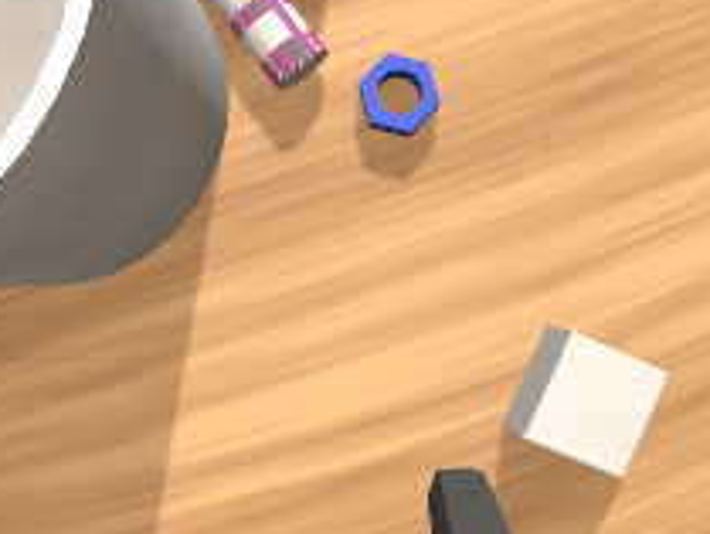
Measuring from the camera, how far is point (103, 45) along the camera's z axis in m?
0.095

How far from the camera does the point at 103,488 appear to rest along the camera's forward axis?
0.611 feet

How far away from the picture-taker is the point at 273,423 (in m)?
0.186

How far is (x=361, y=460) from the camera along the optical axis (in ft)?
0.611

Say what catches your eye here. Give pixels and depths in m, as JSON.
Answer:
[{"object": "nut", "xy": [399, 73], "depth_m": 0.182}, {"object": "cube", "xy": [586, 399], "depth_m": 0.163}]

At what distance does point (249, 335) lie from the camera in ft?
0.612

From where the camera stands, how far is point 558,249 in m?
0.187

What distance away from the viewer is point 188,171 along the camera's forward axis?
0.534ft
